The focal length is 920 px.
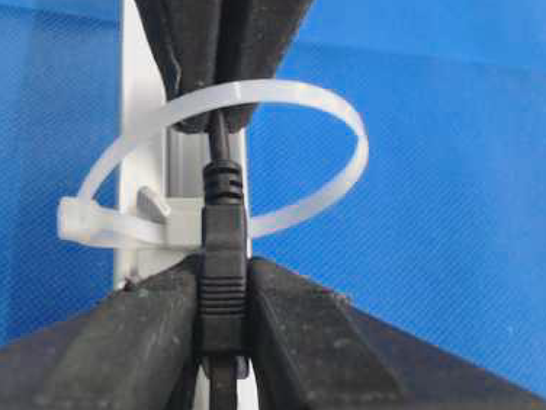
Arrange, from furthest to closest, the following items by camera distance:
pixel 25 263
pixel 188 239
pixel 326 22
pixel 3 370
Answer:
pixel 326 22 → pixel 25 263 → pixel 188 239 → pixel 3 370

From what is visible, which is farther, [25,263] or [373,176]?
[373,176]

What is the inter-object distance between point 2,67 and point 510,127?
0.478ft

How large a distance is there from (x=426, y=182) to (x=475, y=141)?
0.077 feet

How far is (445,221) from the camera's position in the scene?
25.1 cm

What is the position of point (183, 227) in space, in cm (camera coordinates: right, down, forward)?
(-1.9, 0.5, 19.3)

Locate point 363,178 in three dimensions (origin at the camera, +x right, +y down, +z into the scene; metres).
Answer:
(0.025, -0.007, 0.253)

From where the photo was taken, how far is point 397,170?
10.13 inches

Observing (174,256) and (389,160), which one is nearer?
(174,256)

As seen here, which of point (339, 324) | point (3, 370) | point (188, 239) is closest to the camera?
point (3, 370)

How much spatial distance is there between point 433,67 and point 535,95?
32 millimetres

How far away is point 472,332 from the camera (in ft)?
0.766

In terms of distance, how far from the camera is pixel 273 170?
24.8 cm

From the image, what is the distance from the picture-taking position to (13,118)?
0.782 feet

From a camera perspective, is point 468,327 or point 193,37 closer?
point 193,37

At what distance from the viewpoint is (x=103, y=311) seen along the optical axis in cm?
10.9

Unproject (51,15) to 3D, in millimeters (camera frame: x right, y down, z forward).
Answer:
(-63, -54, 261)

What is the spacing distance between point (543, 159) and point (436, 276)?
57mm

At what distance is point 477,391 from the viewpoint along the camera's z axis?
0.078 meters

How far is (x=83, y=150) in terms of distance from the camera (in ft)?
0.781

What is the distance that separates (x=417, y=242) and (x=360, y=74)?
0.188 ft

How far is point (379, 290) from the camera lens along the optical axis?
23.4 cm

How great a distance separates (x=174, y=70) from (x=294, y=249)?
80 millimetres
